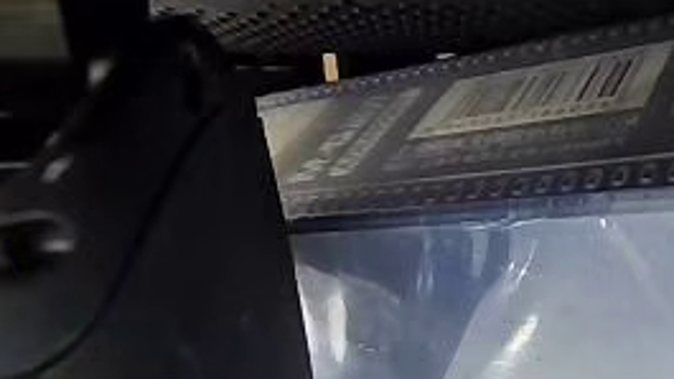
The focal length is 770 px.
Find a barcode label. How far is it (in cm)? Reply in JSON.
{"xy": [601, 85], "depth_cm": 9.1}
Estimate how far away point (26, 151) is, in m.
0.055
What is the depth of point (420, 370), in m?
0.092
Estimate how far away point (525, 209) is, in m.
0.074
